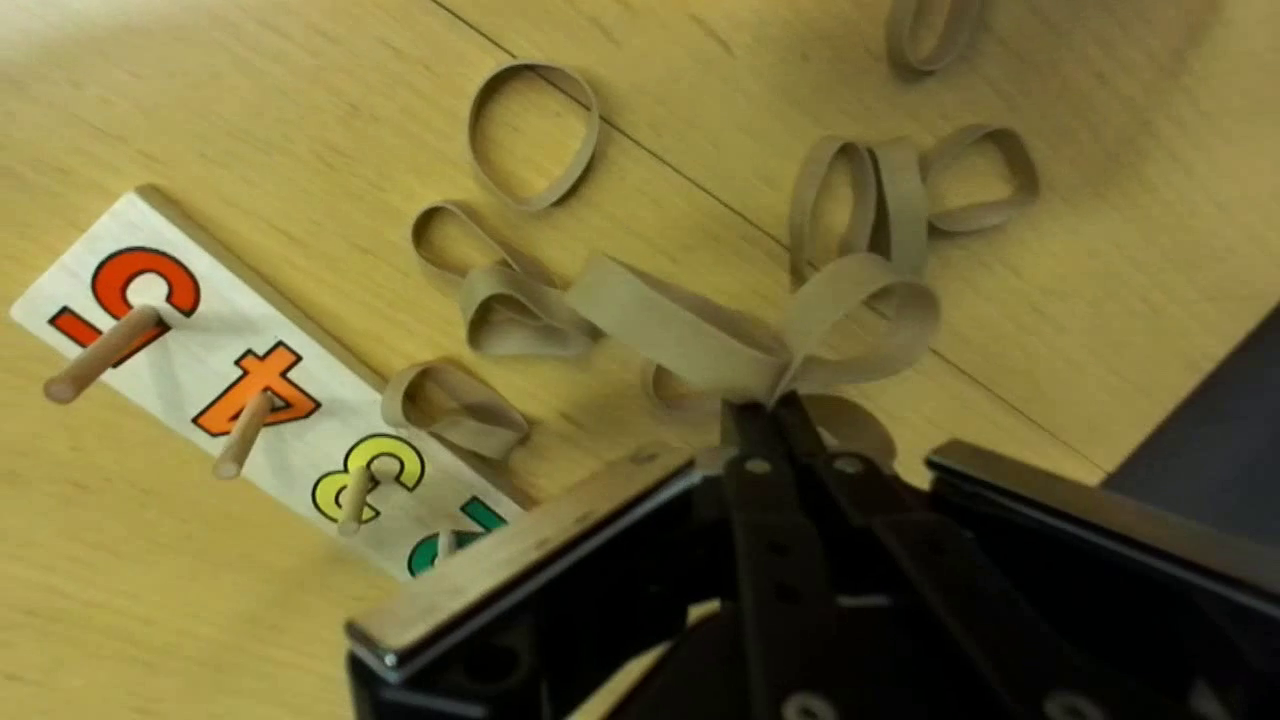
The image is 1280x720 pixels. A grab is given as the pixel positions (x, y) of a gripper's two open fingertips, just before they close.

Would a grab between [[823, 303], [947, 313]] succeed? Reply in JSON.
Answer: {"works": true}

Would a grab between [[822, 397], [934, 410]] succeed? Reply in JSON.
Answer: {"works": false, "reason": "misses"}

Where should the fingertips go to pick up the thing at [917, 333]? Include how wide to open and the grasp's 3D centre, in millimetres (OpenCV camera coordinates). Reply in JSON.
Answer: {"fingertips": [[830, 303], [940, 311]], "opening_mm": 37, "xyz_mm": [73, -16, 217]}

